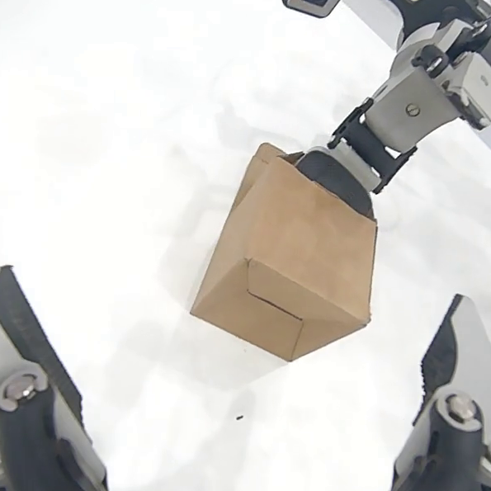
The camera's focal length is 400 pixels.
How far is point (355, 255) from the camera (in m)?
0.239
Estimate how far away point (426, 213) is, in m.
0.461
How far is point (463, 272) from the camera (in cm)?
45.0
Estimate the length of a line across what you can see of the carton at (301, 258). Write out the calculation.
Real size ≈ 13.3 cm
Edges: (265, 349), (340, 164)
Size in the image = √((340 − 265)² + (349 − 164)²) = 200 px
